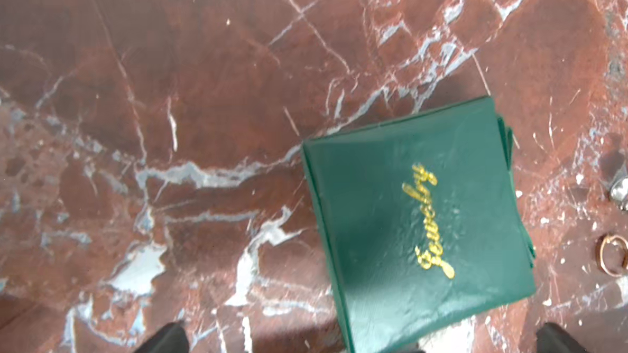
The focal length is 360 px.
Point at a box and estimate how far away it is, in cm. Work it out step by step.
Pixel: (428, 246)
Endpoints: (326, 253), (516, 207)
Apparent size = √((516 − 326)² + (253 − 207)²) = 195 px
Real size ≈ 8.3 cm
Distance from the camera = focal length × real size ÷ apparent size = 360 × 8.3 ÷ 195 = 15.3 cm
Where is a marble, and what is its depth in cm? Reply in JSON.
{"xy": [142, 4], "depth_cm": 14.6}
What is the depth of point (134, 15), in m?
0.145
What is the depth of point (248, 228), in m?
0.151
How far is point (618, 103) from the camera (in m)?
0.197
